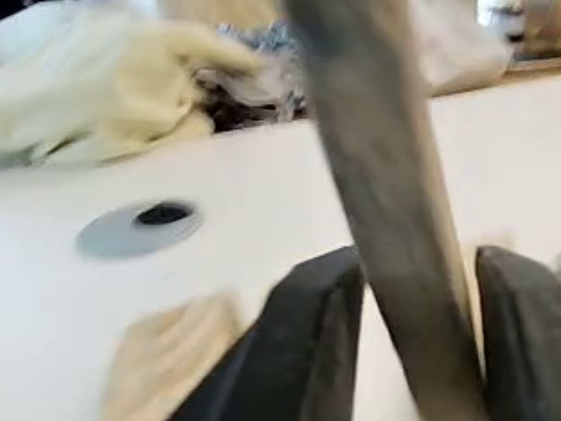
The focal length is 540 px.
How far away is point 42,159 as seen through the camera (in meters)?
0.401

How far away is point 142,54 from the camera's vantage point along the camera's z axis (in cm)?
41.0

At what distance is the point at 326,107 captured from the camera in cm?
6.2

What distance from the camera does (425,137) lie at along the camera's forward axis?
62 mm

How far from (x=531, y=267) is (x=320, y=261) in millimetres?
32

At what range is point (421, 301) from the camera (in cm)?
7.3

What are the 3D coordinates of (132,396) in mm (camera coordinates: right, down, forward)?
(-39, 51, 163)

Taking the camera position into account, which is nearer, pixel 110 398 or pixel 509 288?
pixel 509 288

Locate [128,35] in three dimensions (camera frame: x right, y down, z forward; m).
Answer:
(-0.103, -0.123, 0.419)

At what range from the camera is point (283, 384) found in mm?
63

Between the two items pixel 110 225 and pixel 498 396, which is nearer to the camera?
pixel 498 396

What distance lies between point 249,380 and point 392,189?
28 millimetres

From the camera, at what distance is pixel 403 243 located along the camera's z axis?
6.8 centimetres

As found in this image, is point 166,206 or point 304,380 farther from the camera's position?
point 166,206

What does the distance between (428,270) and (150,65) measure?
1.231ft

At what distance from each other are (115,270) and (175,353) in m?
0.096

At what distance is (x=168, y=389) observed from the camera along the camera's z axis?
162mm

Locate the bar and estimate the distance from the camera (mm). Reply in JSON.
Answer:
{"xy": [362, 96], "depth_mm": 60}
